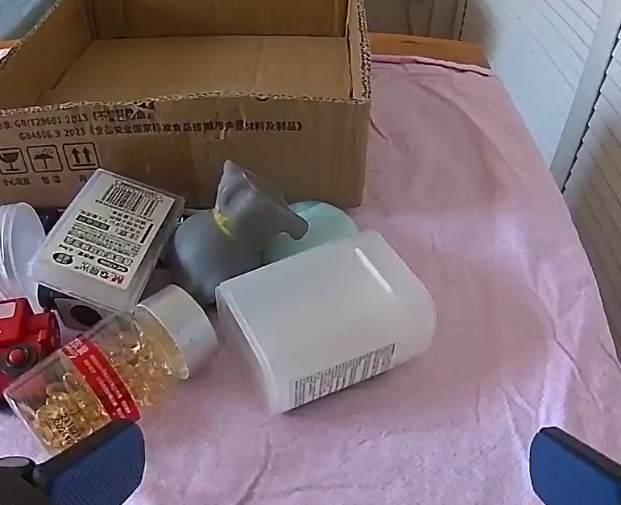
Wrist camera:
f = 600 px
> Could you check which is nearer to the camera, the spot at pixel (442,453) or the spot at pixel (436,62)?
spot at pixel (442,453)
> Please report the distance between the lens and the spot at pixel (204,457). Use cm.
25
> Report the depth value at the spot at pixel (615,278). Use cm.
62
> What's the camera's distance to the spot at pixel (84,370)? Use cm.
23
